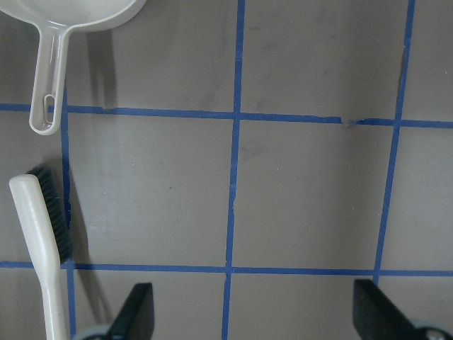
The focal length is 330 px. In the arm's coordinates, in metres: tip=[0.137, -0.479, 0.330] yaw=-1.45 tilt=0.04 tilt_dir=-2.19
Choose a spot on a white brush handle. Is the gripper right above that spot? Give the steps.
White brush handle: pixel (24, 185)
Where the gripper would land: (230, 182)
Error right in the image ≈ -0.268 m
Error up in the image ≈ 0.010 m
Image right, in the arm's axes = (cos(yaw), sin(yaw)) = (cos(-1.45), sin(-1.45)) = (0.121, -0.993)
Image up, in the arm's axes = (-sin(yaw), cos(yaw)) = (0.993, 0.121)
Move = error right × image right + error up × image up = -0.268 × (0.121, -0.993) + 0.010 × (0.993, 0.121) = (-0.022, 0.267) m
New position = tip + move = (0.137, -0.479) + (-0.022, 0.267) = (0.115, -0.212) m
Length of the move = √((-0.022)² + 0.267²) = 0.268 m
Lined up (within 0.02 m)? 0.268 ≥ 0.02, so no
